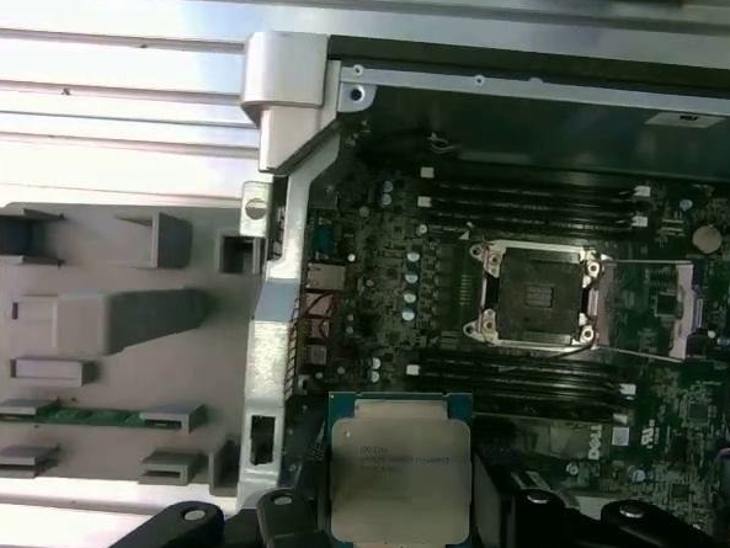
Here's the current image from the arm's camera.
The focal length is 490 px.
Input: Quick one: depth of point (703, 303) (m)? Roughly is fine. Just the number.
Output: 0.34
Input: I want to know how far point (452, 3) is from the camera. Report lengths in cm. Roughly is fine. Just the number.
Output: 37
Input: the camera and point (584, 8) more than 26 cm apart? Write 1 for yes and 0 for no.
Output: 1
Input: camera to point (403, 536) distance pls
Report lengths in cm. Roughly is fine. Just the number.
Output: 15
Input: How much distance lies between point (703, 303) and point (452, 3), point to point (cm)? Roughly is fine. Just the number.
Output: 29
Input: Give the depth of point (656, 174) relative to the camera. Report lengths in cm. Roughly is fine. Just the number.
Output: 34
